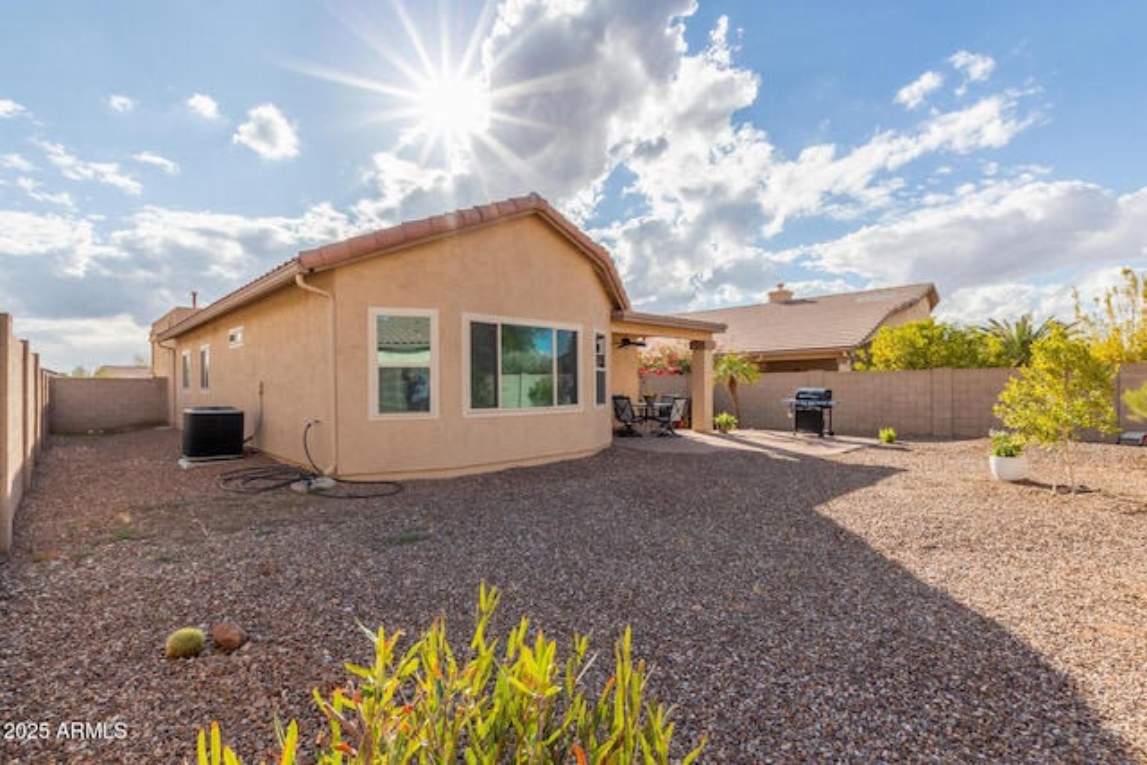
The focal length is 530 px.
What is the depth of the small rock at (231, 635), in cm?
304.1
